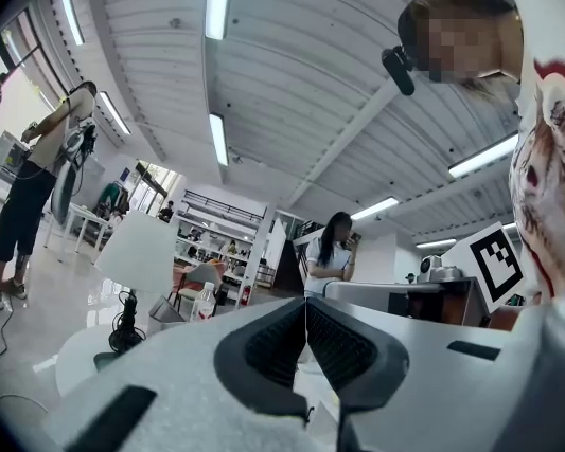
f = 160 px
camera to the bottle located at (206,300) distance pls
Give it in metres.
About 0.502 m.

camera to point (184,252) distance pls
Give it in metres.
About 3.521 m.

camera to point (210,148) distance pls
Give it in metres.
About 3.096 m.

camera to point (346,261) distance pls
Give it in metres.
About 1.217 m.

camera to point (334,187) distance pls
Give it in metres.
About 3.180 m.

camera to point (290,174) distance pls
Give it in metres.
About 3.117 m.

